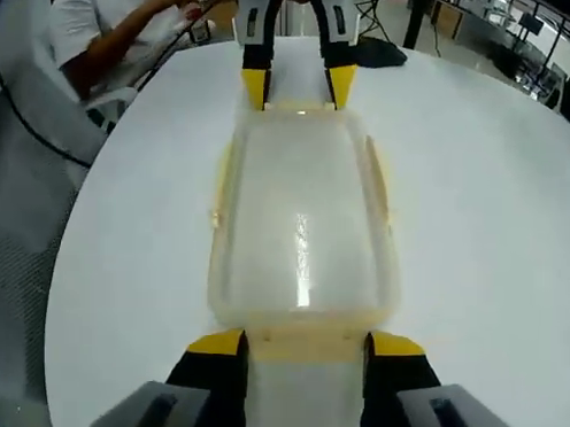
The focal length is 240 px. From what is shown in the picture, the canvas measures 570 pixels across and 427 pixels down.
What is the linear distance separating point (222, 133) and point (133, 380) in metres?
0.213

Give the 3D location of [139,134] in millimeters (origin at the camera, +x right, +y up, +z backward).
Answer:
(-160, 85, -221)

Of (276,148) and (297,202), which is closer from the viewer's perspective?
(297,202)

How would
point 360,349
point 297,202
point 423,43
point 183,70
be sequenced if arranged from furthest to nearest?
point 423,43 → point 183,70 → point 297,202 → point 360,349

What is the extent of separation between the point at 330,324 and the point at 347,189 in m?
0.094

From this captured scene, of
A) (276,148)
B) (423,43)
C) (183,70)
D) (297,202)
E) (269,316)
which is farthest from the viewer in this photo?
(423,43)

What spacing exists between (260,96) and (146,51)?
609 mm

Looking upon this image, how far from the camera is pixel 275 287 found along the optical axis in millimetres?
138

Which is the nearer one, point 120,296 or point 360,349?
point 360,349

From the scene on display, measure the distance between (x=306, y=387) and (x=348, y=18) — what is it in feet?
0.858

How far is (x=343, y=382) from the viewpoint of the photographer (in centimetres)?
10.9

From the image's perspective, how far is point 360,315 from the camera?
127 millimetres

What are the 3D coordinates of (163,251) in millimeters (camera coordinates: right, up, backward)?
(-85, -27, -154)

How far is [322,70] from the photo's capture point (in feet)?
0.888

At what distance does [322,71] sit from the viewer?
26.8 centimetres

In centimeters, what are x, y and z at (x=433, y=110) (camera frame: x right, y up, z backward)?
(17.5, 12.4, -22.9)

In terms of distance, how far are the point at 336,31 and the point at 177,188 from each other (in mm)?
182

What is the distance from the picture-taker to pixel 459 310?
0.122 meters

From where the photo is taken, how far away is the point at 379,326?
0.123 m

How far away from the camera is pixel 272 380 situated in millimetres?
112

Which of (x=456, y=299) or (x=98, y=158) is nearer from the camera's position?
(x=456, y=299)

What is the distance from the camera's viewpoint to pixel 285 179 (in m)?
0.178
